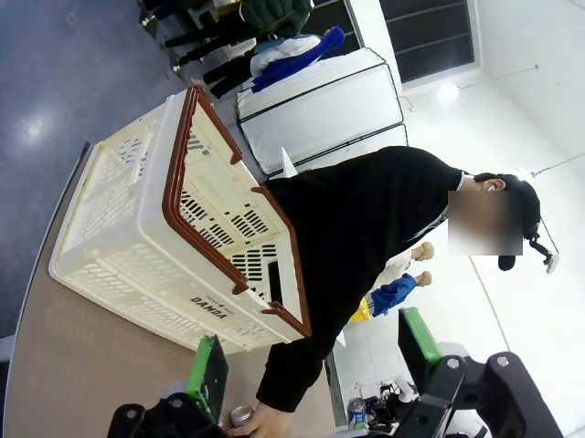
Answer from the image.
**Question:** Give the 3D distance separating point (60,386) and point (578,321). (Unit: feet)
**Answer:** 14

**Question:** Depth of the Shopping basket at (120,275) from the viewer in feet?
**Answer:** 1

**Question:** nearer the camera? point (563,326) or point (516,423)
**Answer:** point (516,423)

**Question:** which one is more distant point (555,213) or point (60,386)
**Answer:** point (555,213)

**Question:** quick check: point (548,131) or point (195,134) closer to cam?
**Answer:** point (195,134)

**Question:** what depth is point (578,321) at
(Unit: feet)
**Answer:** 9

